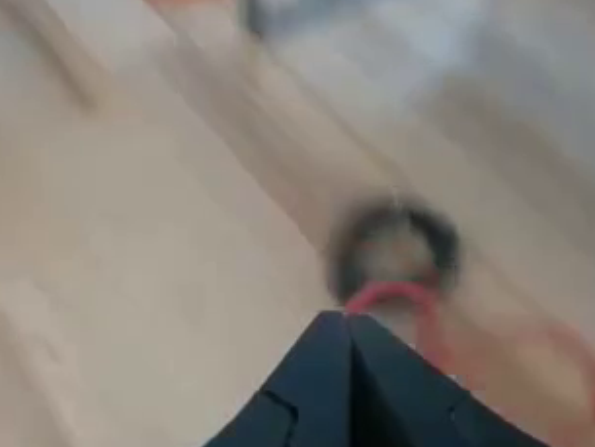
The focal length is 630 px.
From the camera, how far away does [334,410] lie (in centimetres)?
7.0

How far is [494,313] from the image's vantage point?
0.232m

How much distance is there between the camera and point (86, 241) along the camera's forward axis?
0.787 ft

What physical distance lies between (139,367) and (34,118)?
0.427ft

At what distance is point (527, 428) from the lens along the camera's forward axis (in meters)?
0.207

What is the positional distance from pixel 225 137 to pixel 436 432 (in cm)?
22.3

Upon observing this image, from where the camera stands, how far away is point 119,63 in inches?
11.77

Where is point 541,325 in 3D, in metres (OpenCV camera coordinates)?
(0.089, 0.037, 0.230)

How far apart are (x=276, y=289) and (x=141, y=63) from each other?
138 millimetres

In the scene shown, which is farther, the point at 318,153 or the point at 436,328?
the point at 318,153

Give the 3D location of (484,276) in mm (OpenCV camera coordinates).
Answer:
(71, 20, 241)

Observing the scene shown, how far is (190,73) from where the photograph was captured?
0.976 feet

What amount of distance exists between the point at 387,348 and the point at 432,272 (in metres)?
0.152

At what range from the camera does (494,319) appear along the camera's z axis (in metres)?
0.230

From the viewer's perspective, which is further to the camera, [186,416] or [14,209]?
[14,209]

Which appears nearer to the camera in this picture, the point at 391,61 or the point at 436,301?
the point at 436,301

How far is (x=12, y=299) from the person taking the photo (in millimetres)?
224

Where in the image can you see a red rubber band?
(504, 354)
